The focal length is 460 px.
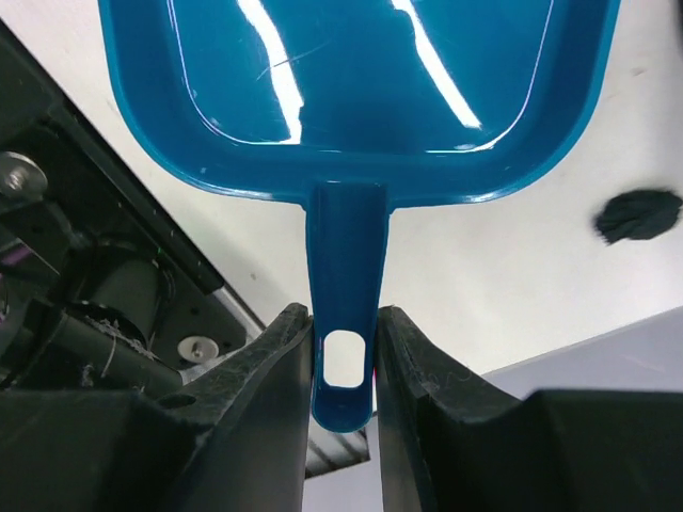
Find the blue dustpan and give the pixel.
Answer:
(362, 86)

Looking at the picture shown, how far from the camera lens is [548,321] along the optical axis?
14.70 inches

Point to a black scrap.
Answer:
(640, 213)

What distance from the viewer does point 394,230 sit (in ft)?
1.01

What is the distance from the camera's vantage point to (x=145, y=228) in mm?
284

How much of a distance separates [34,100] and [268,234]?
0.473ft

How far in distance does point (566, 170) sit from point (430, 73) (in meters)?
0.20

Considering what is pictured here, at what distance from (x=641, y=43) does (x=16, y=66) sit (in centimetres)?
32.3

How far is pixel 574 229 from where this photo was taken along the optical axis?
316 millimetres

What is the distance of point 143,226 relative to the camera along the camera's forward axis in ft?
0.93

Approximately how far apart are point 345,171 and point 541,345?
333mm

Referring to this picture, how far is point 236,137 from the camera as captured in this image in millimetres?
128

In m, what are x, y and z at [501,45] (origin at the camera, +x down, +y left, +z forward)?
(-0.054, -0.041, 0.117)

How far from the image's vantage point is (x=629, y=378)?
1.346 feet

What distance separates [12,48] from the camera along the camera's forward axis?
0.23 metres

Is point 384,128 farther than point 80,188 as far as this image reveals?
No

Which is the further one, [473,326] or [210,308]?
[473,326]

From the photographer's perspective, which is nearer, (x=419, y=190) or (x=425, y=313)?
(x=419, y=190)

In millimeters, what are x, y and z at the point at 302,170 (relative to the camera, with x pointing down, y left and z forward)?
(-23, 10, 123)
